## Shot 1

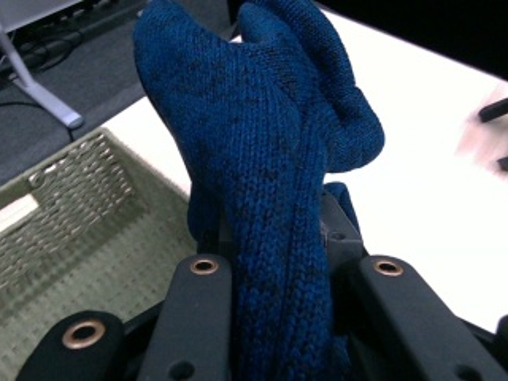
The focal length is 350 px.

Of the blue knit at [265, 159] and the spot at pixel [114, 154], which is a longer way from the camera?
The spot at pixel [114, 154].
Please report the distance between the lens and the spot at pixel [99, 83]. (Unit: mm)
About 1595 mm.
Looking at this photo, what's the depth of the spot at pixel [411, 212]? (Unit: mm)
About 424 mm.
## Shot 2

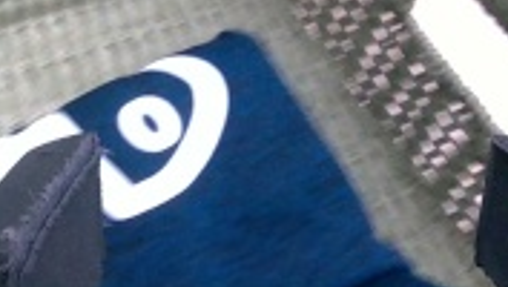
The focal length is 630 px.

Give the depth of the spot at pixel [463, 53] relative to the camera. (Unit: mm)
About 338 mm.
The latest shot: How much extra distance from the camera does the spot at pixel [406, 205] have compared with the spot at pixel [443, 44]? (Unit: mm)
About 38 mm.
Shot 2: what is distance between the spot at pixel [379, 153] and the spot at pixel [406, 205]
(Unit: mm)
About 27 mm.
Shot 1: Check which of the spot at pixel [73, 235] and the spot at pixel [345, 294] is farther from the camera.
The spot at pixel [73, 235].
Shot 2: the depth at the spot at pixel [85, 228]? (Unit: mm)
About 93 mm.
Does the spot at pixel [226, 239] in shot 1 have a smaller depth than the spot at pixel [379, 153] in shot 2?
Yes.
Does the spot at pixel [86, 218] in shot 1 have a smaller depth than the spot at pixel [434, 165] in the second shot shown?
No.
